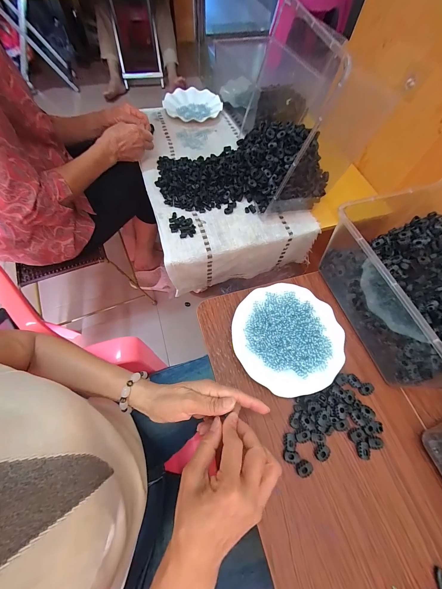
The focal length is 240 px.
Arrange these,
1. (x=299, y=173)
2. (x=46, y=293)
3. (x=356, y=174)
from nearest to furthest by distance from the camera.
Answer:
(x=356, y=174) < (x=299, y=173) < (x=46, y=293)

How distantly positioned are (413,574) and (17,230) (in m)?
0.879

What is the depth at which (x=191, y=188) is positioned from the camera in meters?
0.569

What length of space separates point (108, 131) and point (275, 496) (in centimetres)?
74.1

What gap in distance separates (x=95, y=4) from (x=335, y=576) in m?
2.164

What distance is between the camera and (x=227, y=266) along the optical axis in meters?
0.575

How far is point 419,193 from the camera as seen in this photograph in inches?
21.53

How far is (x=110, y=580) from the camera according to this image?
28.3 cm

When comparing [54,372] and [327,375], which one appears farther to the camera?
[327,375]

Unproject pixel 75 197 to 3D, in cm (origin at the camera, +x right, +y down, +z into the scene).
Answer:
(-34.4, -23.0, 56.0)

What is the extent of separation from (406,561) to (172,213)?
2.228 ft

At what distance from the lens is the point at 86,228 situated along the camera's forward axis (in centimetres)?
60.5

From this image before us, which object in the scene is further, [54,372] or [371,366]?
[371,366]

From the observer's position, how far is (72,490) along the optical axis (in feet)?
0.685

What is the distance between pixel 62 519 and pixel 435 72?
0.851 metres

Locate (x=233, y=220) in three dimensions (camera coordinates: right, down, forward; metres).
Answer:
(0.030, -0.178, 0.567)

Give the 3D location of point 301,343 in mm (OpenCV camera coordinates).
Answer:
(132, 80, 385)

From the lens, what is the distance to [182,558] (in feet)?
0.723

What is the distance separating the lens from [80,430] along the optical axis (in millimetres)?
251

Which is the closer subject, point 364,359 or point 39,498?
point 39,498

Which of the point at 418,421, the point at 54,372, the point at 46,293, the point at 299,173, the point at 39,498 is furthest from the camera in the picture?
the point at 46,293

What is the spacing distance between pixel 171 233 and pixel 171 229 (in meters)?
0.010

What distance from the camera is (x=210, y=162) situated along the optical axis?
0.597m
